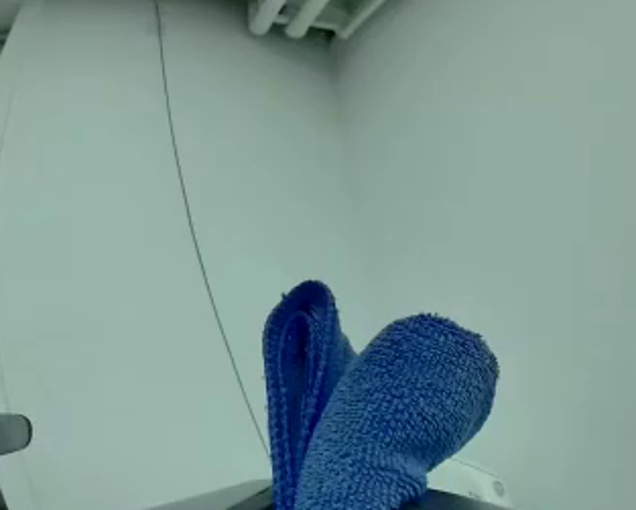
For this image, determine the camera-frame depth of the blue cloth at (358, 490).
6.7cm
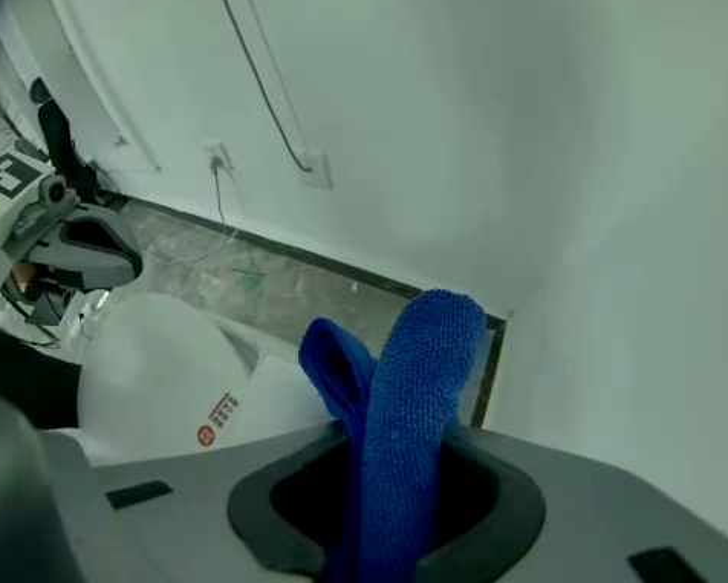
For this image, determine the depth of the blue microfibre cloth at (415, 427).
7.2cm
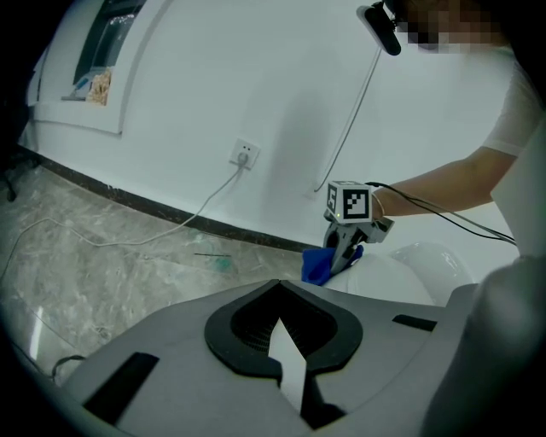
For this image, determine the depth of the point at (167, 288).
32.7cm
